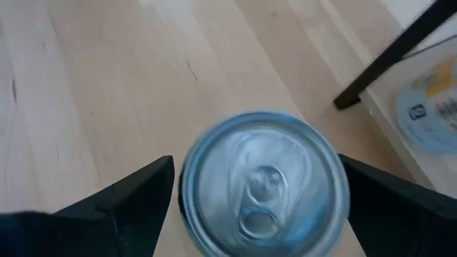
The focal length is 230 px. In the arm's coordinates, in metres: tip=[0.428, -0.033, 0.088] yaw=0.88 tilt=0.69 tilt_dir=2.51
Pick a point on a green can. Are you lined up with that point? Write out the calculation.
Green can: pixel (264, 171)
Spot straight below the gripper: (251, 169)
Error right in the picture: about 0.002 m
Error up in the picture: about -0.006 m
Picture right, in the arm's axes = (cos(yaw), sin(yaw)) = (cos(0.88), sin(0.88)) = (0.637, 0.771)
Picture up, in the arm's axes = (-sin(yaw), cos(yaw)) = (-0.771, 0.637)
Move = error right * picture right + error up * picture up = 0.002 * (0.637, 0.771) + (-0.006) * (-0.771, 0.637) = (0.006, -0.002) m
New position = tip + move = (0.428, -0.033) + (0.006, -0.002) = (0.434, -0.035) m
Length of the move = sqrt(0.006^2 + (-0.002)^2) = 0.006 m
Lined up (within 0.02 m)? 0.006 < 0.02, so yes
